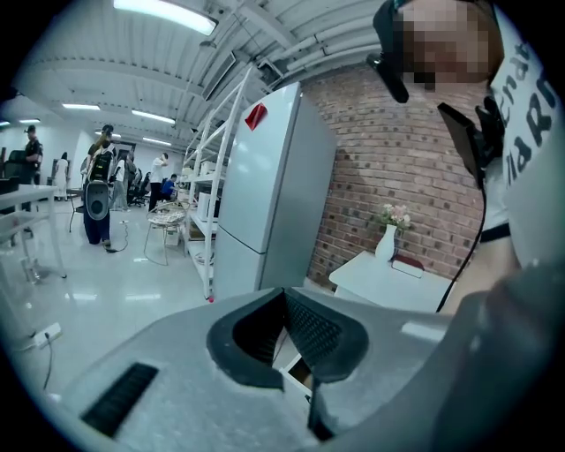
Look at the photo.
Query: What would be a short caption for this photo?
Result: Gripper's view of a busy workspace
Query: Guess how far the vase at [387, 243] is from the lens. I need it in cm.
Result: 61.7 centimeters
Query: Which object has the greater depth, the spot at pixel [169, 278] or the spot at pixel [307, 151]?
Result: the spot at pixel [169, 278]
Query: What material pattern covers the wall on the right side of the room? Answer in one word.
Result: Brick
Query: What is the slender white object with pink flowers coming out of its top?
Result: It is a vase.
